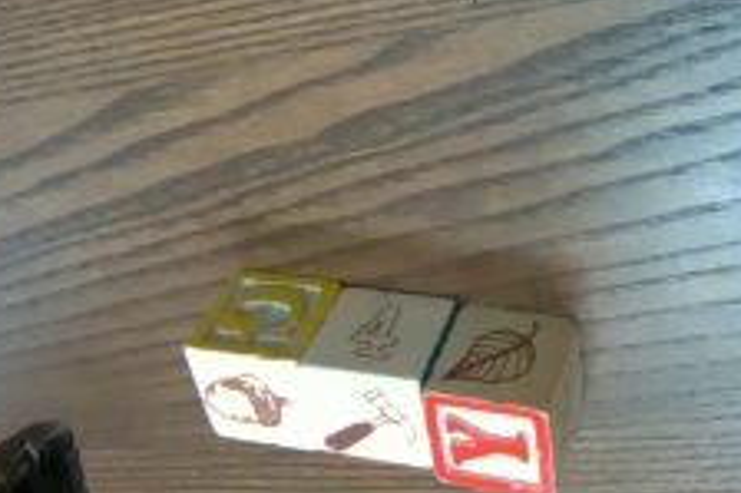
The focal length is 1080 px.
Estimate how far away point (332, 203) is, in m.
0.260
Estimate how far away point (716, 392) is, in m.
0.259
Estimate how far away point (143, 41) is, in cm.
24.9
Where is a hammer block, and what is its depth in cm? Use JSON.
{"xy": [385, 325], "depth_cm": 25.9}
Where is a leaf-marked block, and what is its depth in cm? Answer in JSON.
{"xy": [504, 388], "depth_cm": 24.1}
